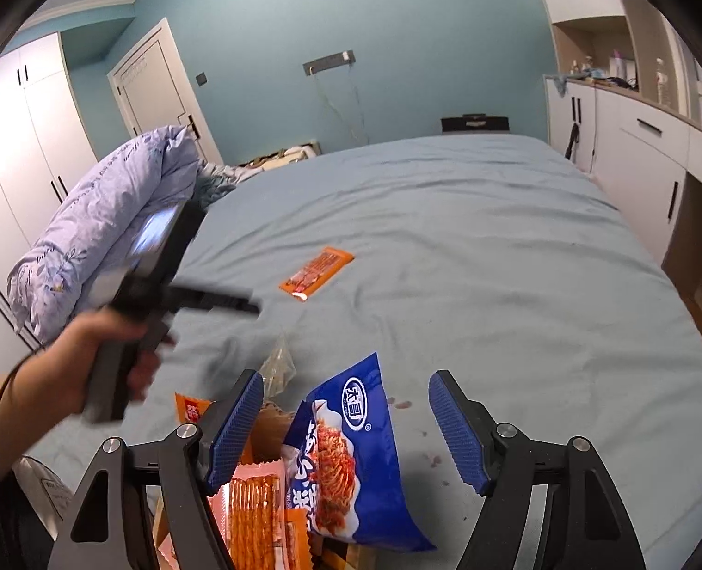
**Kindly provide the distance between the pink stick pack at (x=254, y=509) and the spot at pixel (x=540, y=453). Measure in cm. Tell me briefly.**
About 18 centimetres apart.

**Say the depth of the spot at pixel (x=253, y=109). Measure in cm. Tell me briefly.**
Maybe 177 centimetres.

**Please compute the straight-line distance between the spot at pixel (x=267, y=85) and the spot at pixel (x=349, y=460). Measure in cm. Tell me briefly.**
Roughly 219 centimetres.

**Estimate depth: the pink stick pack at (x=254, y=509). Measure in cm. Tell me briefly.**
14 centimetres.

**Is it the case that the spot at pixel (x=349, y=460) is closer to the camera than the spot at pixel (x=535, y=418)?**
Yes.

